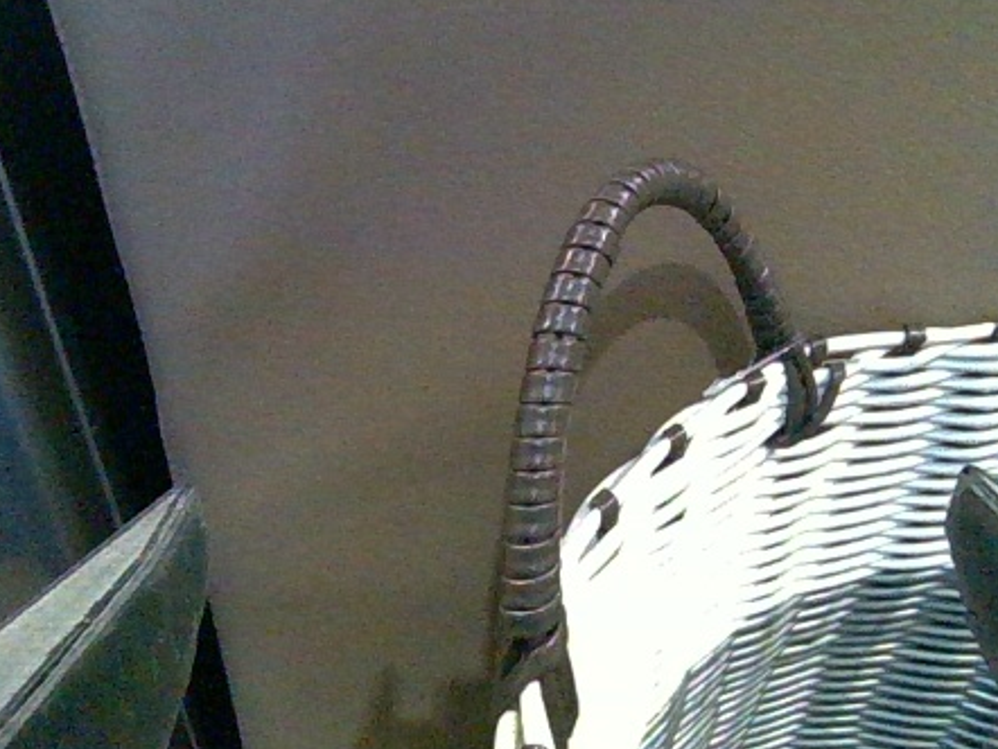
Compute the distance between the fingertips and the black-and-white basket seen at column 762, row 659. 0.303m
